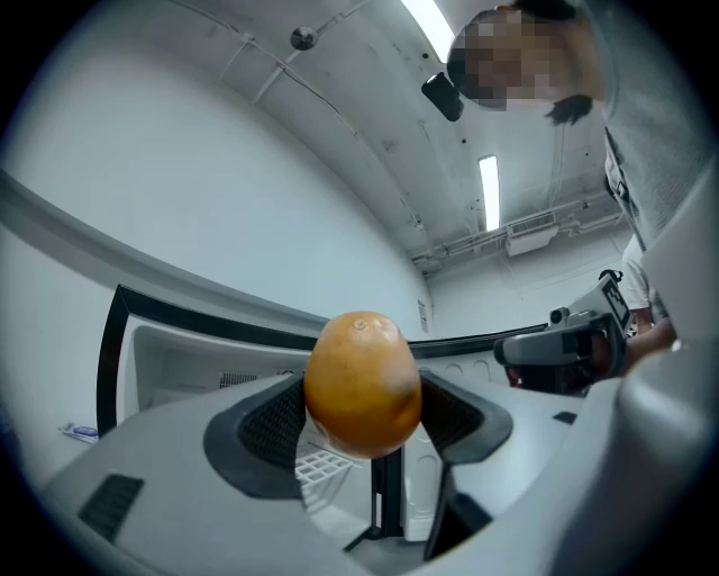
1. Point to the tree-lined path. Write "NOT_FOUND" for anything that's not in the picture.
NOT_FOUND
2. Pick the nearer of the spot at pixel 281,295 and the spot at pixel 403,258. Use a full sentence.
Of the spot at pixel 281,295 and the spot at pixel 403,258, the lower depth value goes to the spot at pixel 281,295.
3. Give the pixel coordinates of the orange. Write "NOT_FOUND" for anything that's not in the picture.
363,399
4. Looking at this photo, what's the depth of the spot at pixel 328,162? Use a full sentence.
From the viewpoint of this photo, the spot at pixel 328,162 is 1.6 m away.
